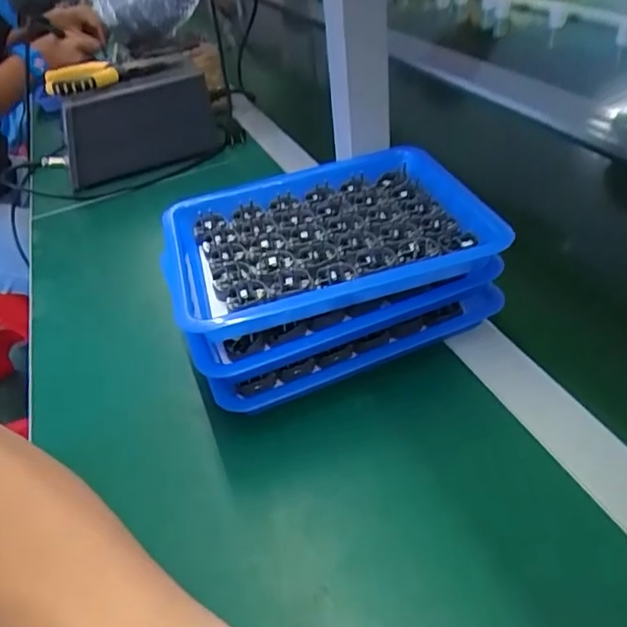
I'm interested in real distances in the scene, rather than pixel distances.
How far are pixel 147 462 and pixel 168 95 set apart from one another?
0.515 metres

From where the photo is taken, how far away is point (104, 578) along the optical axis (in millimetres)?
226

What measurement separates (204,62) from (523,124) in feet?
3.373

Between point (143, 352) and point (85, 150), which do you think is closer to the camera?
point (143, 352)

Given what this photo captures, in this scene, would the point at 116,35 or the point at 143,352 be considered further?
the point at 116,35

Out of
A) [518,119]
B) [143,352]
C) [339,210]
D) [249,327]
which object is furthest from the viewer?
[518,119]

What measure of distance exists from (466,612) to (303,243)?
0.249 m

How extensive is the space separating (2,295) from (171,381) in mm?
810

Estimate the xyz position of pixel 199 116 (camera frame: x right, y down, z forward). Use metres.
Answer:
(-0.152, -0.264, 0.758)

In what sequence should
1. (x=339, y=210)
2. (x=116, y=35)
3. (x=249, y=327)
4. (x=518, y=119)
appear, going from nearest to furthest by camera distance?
(x=249, y=327)
(x=339, y=210)
(x=116, y=35)
(x=518, y=119)

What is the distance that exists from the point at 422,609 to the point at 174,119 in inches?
26.03

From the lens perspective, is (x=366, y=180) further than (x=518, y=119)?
No

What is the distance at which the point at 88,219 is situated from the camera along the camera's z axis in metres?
0.690

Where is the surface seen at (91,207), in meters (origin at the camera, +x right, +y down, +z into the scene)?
(-0.273, -0.131, 0.699)

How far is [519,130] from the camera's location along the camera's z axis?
5.169ft

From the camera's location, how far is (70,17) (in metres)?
1.113

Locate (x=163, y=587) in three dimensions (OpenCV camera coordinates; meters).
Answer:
(-0.059, 0.108, 0.224)

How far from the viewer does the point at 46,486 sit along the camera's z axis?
264 mm

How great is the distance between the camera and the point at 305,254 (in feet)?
1.295

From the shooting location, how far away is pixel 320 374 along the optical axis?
0.369m

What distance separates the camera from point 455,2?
1.426 metres

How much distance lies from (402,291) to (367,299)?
0.080 feet

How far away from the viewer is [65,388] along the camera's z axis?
1.613 ft
